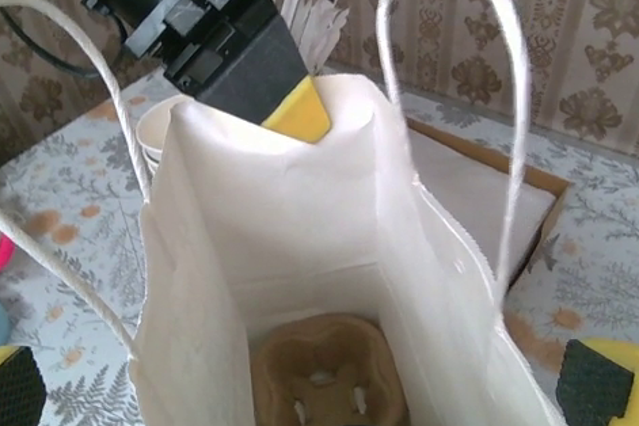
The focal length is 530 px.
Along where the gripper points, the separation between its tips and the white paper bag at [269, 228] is 21.8 centimetres.
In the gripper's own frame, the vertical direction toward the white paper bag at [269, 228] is down.
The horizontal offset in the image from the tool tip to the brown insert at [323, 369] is 2.4 centimetres right.
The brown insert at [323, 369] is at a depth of 43.9 centimetres.
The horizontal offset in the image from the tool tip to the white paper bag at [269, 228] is 1.6 centimetres left.
